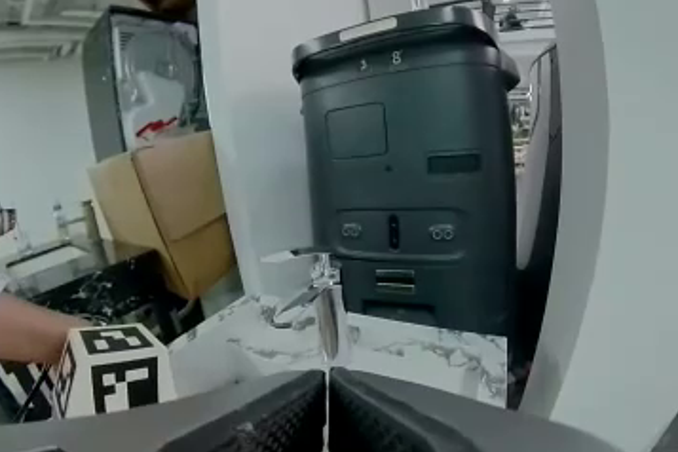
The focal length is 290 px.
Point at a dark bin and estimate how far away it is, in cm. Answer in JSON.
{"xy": [416, 166], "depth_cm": 63.9}
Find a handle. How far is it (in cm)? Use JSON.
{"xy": [327, 276], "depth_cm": 35.4}
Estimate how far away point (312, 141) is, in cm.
77.5
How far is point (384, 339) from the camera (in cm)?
39.9
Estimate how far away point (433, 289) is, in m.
0.697
